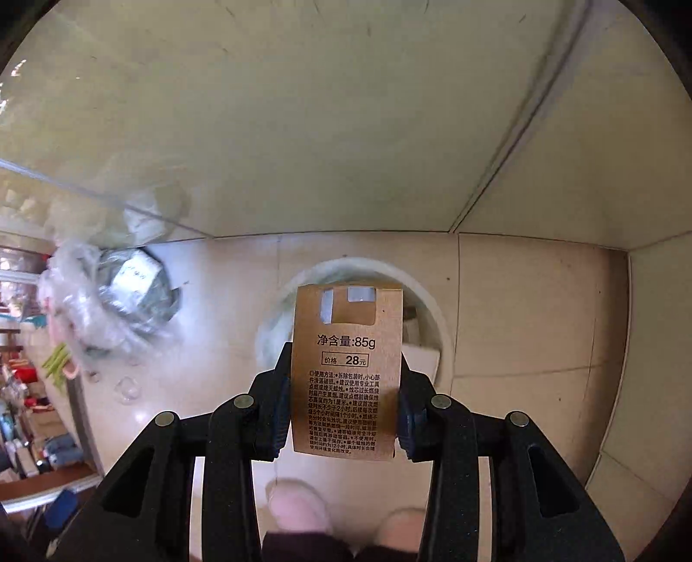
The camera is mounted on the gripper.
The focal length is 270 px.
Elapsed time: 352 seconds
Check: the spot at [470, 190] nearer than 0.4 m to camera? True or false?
True.
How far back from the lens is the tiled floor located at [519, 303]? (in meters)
It's roughly 0.351 m from the lens.
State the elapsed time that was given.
352 seconds
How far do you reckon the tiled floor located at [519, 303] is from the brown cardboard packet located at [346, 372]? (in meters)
Roughly 0.388 m in a straight line.
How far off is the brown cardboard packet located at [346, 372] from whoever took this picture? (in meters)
About 0.088 m from the camera.
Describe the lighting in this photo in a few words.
Moderate indoor lighting, with some glare.
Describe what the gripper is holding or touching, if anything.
The gripper is holding a brown cardboard packet with printed text on it.
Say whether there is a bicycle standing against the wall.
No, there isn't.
